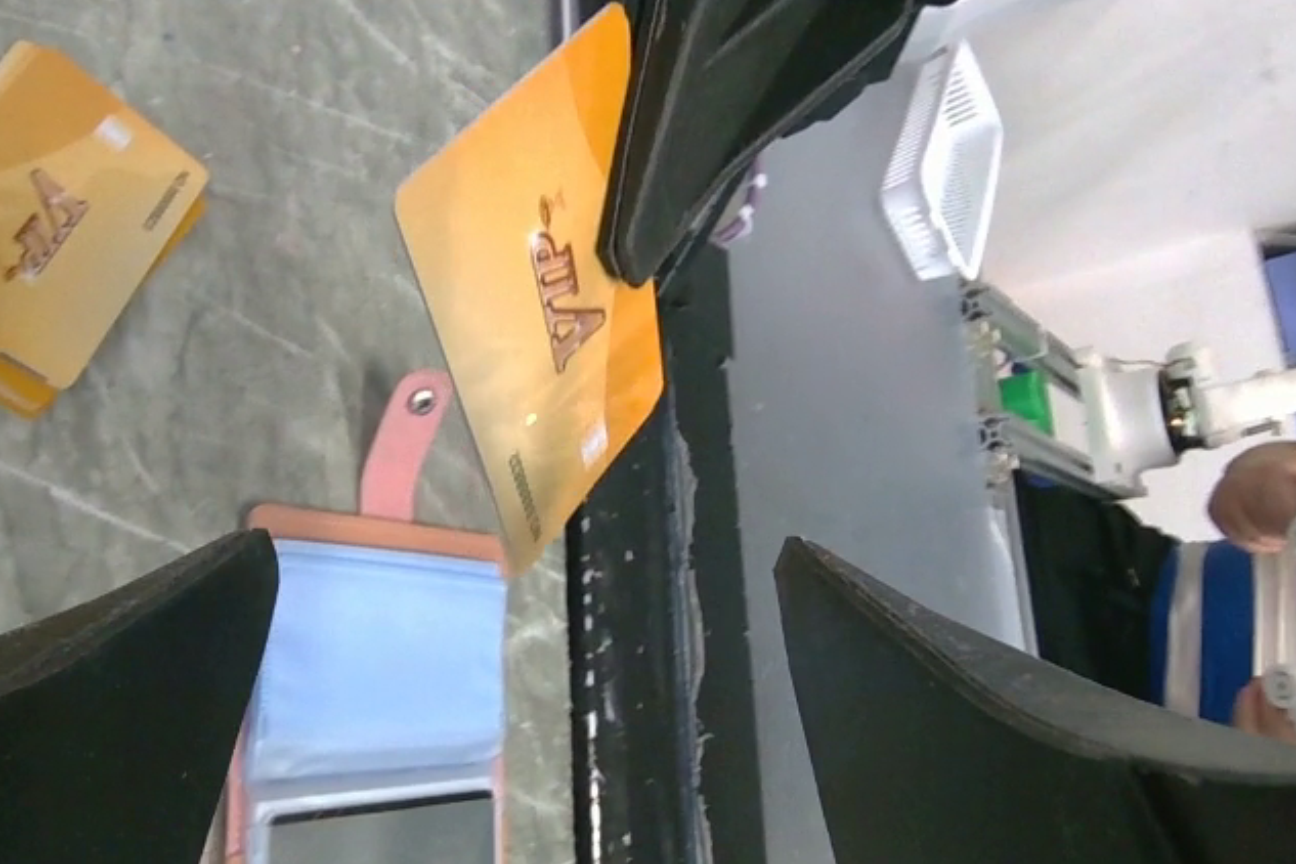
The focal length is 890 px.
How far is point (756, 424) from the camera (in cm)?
49.2
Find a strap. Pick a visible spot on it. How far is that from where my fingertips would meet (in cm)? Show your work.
Where the fingertips would meet: pixel (522, 555), depth ≈ 14.9 cm
Strap: pixel (418, 404), depth ≈ 30.2 cm
Forward = object depth − fingertip depth = 30.2 − 14.9 = 15.3 cm
Right of the fingertips ≈ -4.2 cm
Down from the fingertips ≈ -3.4 cm
Straight-line distance = √(forward² + right² + down²) = √(15.3² + (-4.2)² + (-3.4)²) = 16.2 cm
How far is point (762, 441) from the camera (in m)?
0.49
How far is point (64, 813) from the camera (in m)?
0.09
